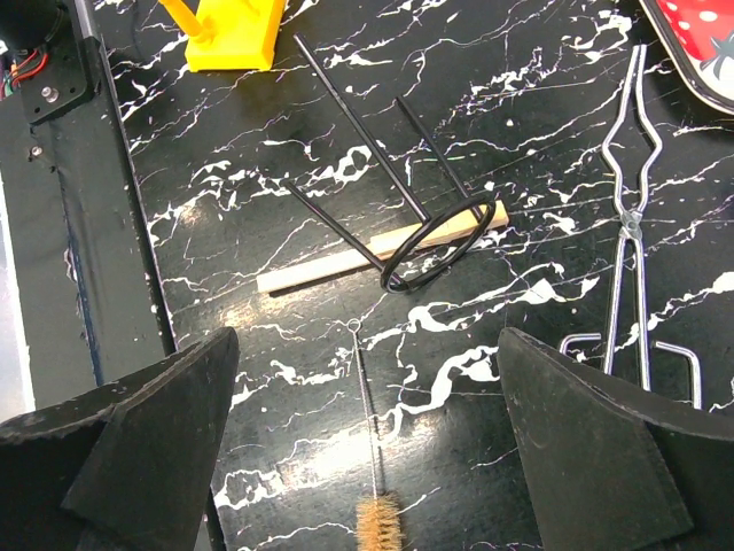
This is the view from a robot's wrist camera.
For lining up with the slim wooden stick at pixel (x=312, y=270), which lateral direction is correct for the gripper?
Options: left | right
left
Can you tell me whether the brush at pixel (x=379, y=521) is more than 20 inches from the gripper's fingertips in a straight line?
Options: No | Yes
No
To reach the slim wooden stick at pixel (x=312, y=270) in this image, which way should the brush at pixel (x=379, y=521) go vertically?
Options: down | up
up
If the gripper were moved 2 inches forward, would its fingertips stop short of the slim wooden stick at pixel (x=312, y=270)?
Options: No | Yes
Yes
